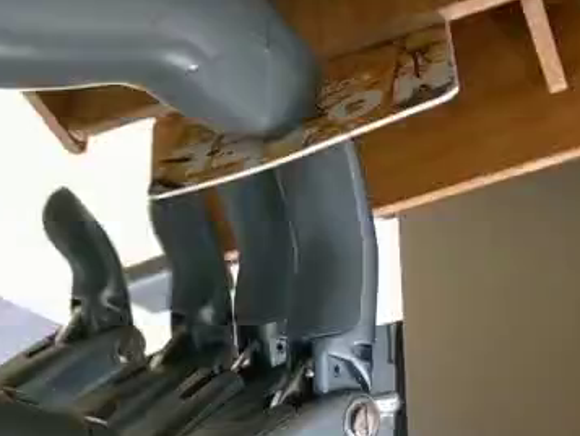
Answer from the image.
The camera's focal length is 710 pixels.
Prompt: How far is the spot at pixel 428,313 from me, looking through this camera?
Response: 287 millimeters

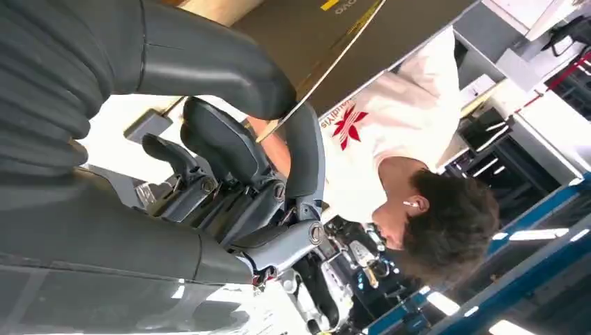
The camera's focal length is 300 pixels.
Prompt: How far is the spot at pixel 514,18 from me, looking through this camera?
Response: 588 millimeters

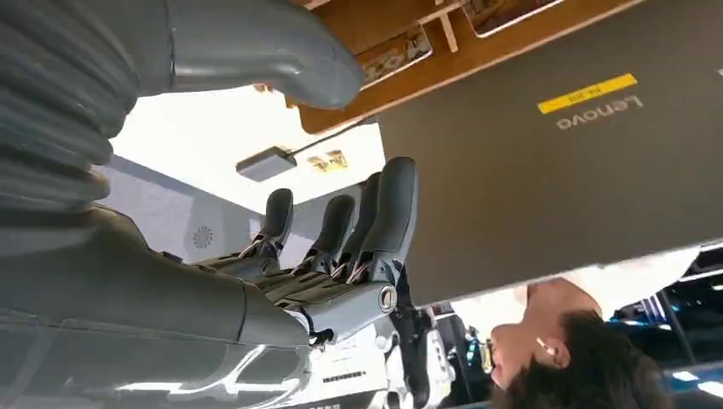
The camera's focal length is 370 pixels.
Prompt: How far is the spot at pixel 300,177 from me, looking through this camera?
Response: 609 millimeters

